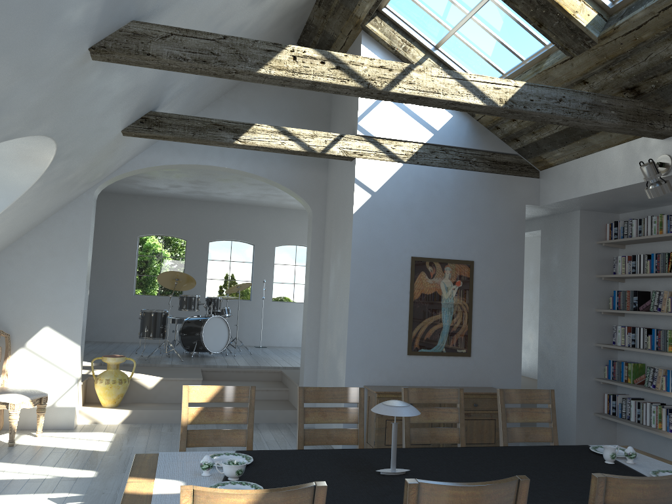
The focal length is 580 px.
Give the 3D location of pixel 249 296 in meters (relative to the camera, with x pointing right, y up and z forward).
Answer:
(-1.83, -0.95, 12.27)

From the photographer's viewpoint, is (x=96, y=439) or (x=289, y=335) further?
(x=289, y=335)

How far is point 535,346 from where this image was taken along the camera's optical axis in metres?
9.27

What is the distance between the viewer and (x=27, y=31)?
3055mm

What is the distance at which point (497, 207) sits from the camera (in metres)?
6.54

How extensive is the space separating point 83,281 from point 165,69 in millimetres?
3512

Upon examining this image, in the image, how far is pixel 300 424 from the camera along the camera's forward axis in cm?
382

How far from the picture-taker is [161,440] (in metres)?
6.20

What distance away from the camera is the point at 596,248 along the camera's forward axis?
269 inches

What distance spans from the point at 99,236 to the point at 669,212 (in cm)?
979

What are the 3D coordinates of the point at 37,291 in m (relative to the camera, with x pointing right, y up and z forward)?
(-3.31, -0.44, 6.46)

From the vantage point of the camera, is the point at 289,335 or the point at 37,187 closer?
the point at 37,187

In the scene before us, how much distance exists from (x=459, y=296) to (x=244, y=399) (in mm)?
3256

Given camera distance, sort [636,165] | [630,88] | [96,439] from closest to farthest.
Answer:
[630,88], [636,165], [96,439]

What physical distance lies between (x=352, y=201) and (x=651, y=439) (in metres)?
4.10

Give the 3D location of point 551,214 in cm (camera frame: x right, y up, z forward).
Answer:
(267, 47, 722)

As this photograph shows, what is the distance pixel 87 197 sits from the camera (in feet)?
21.8

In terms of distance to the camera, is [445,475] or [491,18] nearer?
[445,475]

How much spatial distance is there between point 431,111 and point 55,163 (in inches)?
151

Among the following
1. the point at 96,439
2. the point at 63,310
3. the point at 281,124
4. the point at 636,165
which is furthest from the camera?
the point at 281,124

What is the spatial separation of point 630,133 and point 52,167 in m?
4.99

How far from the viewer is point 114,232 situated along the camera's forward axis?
11575 mm

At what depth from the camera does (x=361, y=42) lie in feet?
20.5
